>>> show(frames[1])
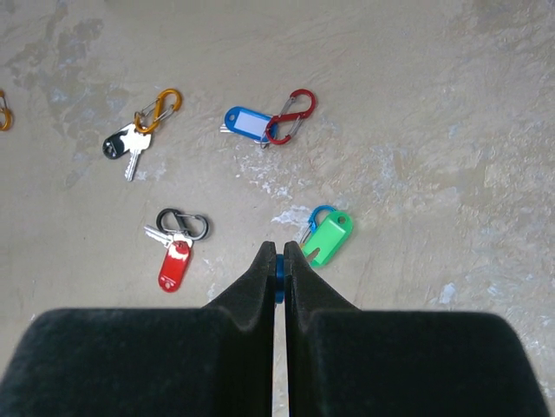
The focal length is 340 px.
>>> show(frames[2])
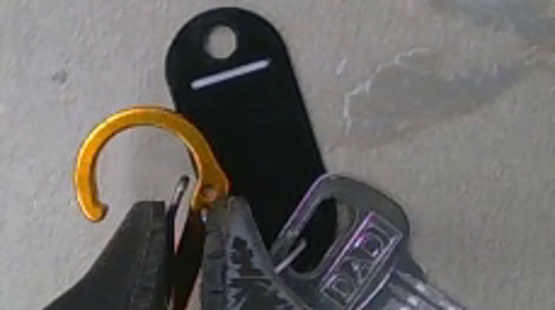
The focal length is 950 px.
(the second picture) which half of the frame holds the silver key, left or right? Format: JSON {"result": "right"}
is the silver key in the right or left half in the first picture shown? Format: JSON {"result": "left"}
